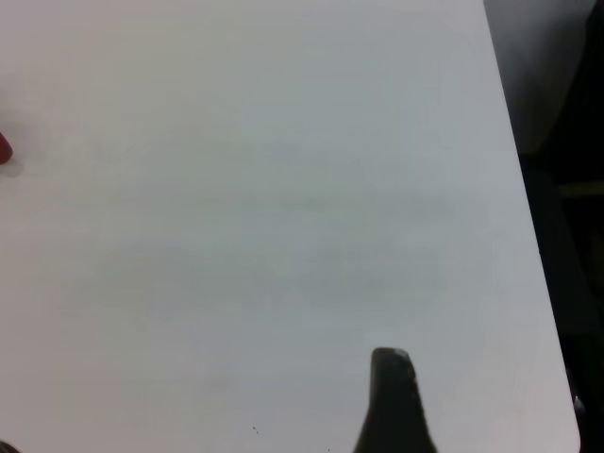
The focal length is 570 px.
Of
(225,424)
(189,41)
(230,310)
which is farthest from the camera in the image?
(189,41)

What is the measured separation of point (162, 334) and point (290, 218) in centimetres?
15.7

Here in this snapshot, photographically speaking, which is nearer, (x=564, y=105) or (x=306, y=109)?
(x=306, y=109)

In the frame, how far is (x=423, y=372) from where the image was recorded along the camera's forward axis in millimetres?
475

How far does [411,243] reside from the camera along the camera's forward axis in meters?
0.534

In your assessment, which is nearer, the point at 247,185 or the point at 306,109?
the point at 247,185

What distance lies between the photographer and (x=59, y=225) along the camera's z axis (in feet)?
1.749

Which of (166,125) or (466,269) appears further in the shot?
(166,125)

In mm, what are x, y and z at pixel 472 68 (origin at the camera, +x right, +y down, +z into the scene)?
(195, -182, 643)

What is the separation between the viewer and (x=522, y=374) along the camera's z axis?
0.477 m

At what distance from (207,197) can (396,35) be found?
0.989ft

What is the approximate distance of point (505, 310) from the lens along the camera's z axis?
503 mm

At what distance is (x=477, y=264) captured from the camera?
0.525 meters

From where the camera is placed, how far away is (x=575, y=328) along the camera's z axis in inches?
27.22

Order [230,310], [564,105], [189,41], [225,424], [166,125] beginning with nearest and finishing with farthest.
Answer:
[225,424]
[230,310]
[166,125]
[189,41]
[564,105]

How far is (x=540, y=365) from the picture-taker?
0.481 meters

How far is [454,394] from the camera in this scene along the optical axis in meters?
0.467

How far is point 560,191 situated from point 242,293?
0.590m

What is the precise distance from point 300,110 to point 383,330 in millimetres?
252

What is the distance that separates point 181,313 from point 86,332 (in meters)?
0.079

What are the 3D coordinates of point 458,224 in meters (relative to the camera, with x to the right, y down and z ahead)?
(0.153, -0.007, 0.545)

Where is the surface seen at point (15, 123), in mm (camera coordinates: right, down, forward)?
(-286, -110, 590)

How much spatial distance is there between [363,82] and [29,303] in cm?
39.9
